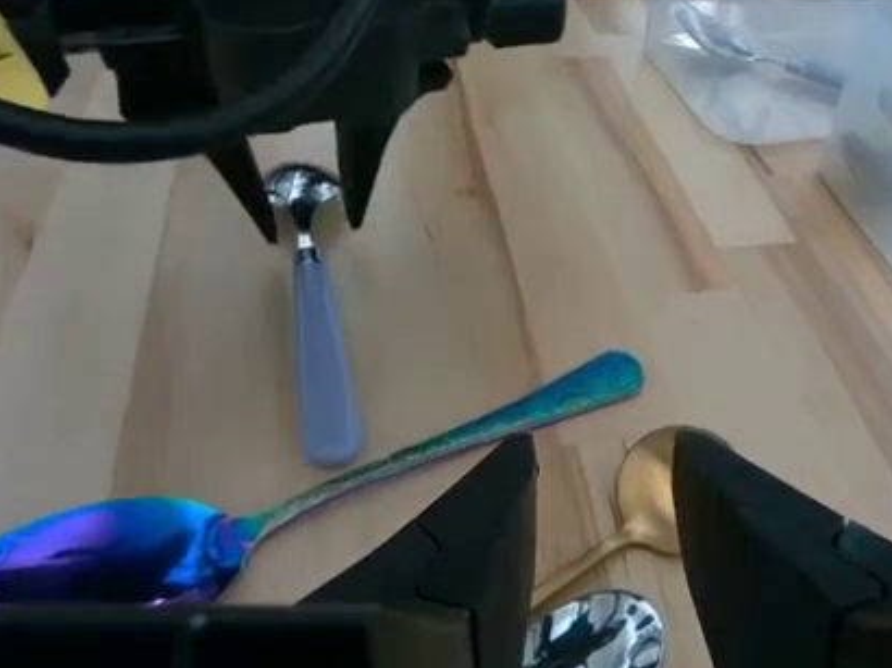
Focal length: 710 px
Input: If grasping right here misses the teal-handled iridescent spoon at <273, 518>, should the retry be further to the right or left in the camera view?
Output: Left
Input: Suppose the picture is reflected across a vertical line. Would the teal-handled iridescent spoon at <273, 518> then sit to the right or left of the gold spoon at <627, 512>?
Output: Right
